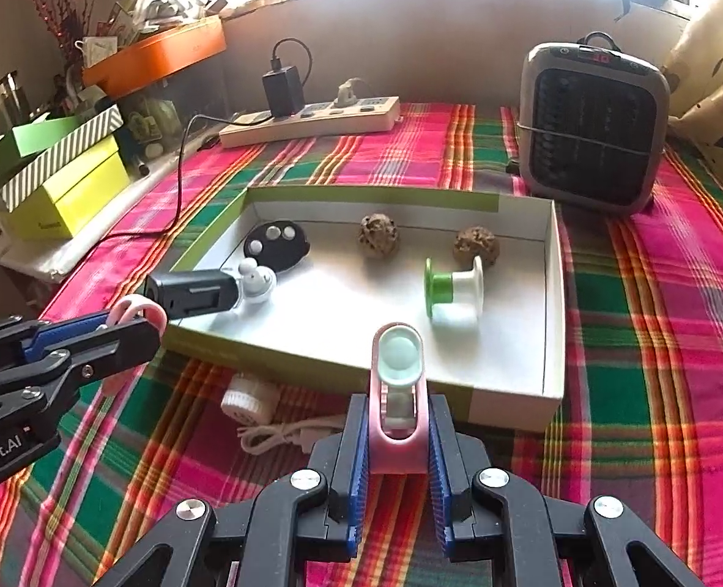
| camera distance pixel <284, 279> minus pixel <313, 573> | 0.131 m |
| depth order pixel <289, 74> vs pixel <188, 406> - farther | Pixel <289, 74> |
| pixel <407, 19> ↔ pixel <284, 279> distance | 0.474 m |
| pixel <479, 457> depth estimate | 0.085 m |
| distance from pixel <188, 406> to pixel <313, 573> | 0.121 m |
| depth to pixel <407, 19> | 0.464 m |
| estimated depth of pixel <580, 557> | 0.055 m |
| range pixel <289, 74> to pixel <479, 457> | 0.500 m |
